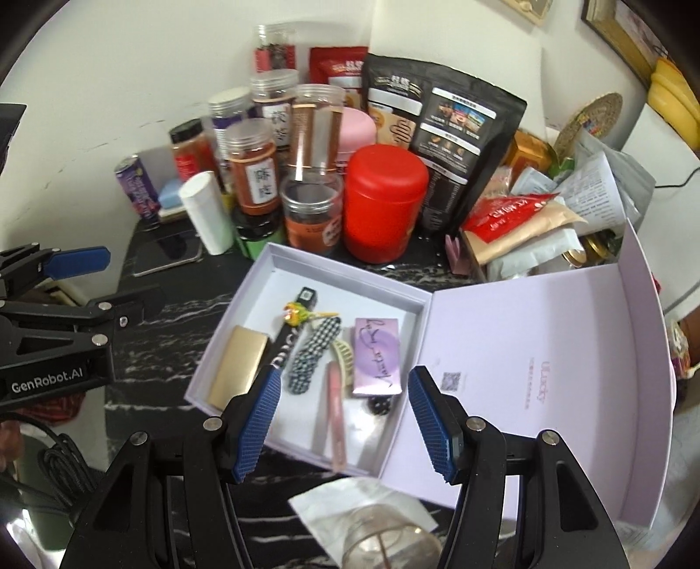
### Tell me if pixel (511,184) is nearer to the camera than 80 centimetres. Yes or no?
Yes

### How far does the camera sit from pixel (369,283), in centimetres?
Close to 34 centimetres.

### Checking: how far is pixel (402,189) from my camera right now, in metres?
Maybe 0.27 metres.

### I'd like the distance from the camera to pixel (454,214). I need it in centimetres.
Roughly 36 centimetres.

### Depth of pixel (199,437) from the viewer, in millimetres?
Approximately 64 millimetres.

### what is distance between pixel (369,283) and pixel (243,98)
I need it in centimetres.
roughly 28 centimetres

